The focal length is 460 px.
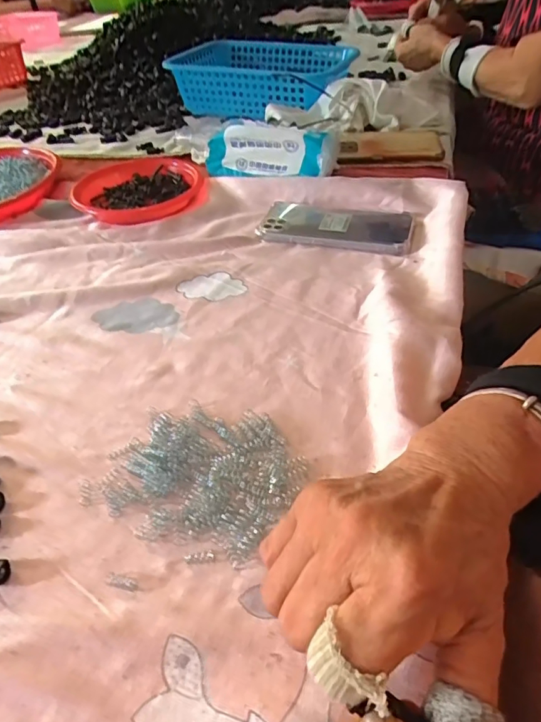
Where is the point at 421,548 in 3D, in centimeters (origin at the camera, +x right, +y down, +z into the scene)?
(5.4, 6.7, 16.5)

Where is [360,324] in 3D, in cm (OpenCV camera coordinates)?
(7.4, -3.0, 38.1)

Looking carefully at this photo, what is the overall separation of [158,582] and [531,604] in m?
0.201

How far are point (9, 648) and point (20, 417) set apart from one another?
0.164m

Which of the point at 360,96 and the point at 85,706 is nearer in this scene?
the point at 85,706

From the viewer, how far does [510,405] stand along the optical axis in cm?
23.5

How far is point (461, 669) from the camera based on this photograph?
0.540 ft

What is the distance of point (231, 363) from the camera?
0.363m

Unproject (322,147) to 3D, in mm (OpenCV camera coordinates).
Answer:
(64, -259, 562)

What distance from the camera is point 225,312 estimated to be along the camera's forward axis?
1.345ft

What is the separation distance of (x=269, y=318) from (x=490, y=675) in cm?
29.1

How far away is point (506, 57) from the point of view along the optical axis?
2.430 feet

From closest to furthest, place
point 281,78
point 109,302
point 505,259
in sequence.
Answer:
point 109,302, point 281,78, point 505,259

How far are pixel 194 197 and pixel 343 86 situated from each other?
1.134ft

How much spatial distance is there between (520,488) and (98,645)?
215 mm

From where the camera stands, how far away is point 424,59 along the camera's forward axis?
943 mm

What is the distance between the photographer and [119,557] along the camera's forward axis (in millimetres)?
259

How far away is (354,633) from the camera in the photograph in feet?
0.515

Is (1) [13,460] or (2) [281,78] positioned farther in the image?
(2) [281,78]

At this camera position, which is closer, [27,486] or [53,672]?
[53,672]

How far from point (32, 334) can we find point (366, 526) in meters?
0.355

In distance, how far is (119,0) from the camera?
215.2 centimetres

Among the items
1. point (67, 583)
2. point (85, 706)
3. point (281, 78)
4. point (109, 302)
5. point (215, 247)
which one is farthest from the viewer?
point (281, 78)
